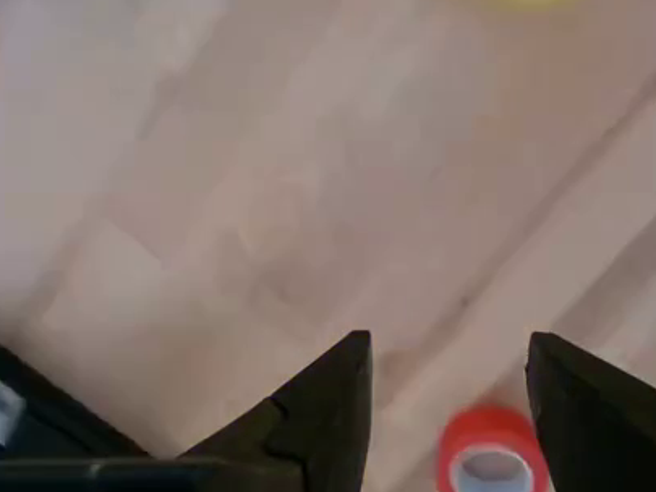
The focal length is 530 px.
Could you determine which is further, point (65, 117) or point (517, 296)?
point (65, 117)

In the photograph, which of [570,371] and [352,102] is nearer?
[570,371]

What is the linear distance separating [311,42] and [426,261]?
126mm

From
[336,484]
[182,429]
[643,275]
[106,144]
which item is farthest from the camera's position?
[182,429]

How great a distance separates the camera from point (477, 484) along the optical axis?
0.947 ft

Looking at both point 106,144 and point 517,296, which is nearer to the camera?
point 517,296

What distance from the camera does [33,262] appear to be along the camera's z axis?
346 mm

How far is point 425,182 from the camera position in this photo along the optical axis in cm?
26.8

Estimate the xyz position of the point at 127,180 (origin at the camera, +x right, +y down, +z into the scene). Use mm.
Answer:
(-112, -37, 314)

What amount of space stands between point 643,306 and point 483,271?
0.086 metres

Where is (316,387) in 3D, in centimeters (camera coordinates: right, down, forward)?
(-0.1, 2.1, 7.9)

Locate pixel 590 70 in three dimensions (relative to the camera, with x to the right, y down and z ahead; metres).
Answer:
(0.123, -0.083, 0.234)

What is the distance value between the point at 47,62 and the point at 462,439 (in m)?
0.304

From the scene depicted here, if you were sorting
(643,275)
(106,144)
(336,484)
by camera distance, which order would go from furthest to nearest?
(106,144) > (643,275) > (336,484)

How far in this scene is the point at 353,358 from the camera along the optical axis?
0.298ft

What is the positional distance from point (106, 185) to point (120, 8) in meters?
0.095

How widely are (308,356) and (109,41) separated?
203 millimetres

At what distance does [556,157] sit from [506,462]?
17.3 centimetres

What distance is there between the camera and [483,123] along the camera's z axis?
25.3 centimetres

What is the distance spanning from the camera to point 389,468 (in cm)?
31.9

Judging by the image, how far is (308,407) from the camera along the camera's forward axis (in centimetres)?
7.3

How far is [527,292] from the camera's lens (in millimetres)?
268

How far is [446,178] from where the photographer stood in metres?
0.265
